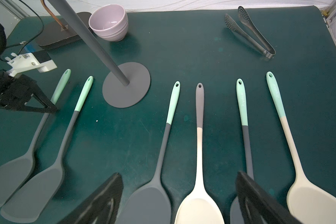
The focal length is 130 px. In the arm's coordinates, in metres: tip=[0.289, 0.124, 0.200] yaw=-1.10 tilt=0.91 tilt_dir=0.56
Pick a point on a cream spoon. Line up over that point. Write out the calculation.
Cream spoon: pixel (199, 205)
Where the gripper would land: (187, 175)
Error right in the picture ≈ 0.020 m
Error up in the picture ≈ -0.045 m
Picture right, in the arm's axes = (cos(yaw), sin(yaw)) = (cos(-1.10), sin(-1.10)) = (0.454, -0.891)
Picture up, in the arm's axes = (-sin(yaw), cos(yaw)) = (0.891, 0.454)
Move = error right × picture right + error up × picture up = 0.020 × (0.454, -0.891) + (-0.045) × (0.891, 0.454) = (-0.031, -0.038) m
Goal = tip + move = (0.289, 0.124) + (-0.031, -0.038) = (0.258, 0.086) m
Length of the move = √((-0.031)² + (-0.038)²) = 0.049 m
Already lined up (within 0.02 m)? 0.049 ≥ 0.02, so no
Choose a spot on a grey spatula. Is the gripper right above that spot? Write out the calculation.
Grey spatula: pixel (148, 201)
Where the gripper would land: (187, 175)
Error right in the picture ≈ -0.071 m
Error up in the picture ≈ -0.041 m
Picture right, in the arm's axes = (cos(yaw), sin(yaw)) = (cos(-1.10), sin(-1.10)) = (0.454, -0.891)
Picture up, in the arm's axes = (-sin(yaw), cos(yaw)) = (0.891, 0.454)
Move = error right × picture right + error up × picture up = -0.071 × (0.454, -0.891) + (-0.041) × (0.891, 0.454) = (-0.069, 0.045) m
Goal = tip + move = (0.289, 0.124) + (-0.069, 0.045) = (0.220, 0.169) m
Length of the move = √((-0.069)² + 0.045²) = 0.082 m
Lined up (within 0.02 m)? 0.082 ≥ 0.02, so no
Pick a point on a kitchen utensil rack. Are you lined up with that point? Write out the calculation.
Kitchen utensil rack: pixel (127, 85)
Where the gripper would land: (187, 175)
Error right in the picture ≈ -0.162 m
Error up in the picture ≈ 0.208 m
Picture right, in the arm's axes = (cos(yaw), sin(yaw)) = (cos(-1.10), sin(-1.10)) = (0.454, -0.891)
Picture up, in the arm's axes = (-sin(yaw), cos(yaw)) = (0.891, 0.454)
Move = error right × picture right + error up × picture up = -0.162 × (0.454, -0.891) + 0.208 × (0.891, 0.454) = (0.112, 0.239) m
Goal = tip + move = (0.289, 0.124) + (0.112, 0.239) = (0.401, 0.363) m
Length of the move = √(0.112² + 0.239²) = 0.264 m
Lined up (within 0.02 m)? 0.264 ≥ 0.02, so no
